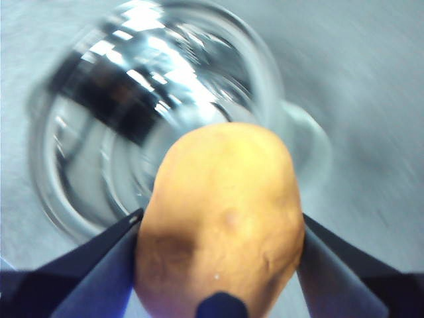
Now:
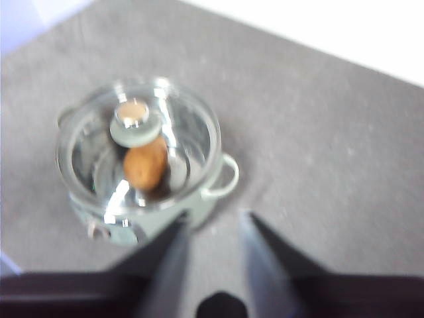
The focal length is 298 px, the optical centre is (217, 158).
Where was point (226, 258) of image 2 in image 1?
hidden
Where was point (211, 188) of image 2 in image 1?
hidden
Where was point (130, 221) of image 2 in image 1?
hidden
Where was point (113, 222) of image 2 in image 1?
hidden
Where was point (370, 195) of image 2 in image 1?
out of view
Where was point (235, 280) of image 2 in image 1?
hidden
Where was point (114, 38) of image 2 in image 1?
out of view
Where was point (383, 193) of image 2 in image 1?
out of view
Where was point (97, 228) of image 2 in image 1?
hidden
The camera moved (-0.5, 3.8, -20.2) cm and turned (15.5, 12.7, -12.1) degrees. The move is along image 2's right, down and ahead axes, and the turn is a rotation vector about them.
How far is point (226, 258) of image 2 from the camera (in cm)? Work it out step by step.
In image 1: hidden, so can't triangulate
Depth ≈ 48.2 cm
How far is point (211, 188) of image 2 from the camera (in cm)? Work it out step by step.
In image 1: hidden, so can't triangulate
Depth ≈ 42.5 cm
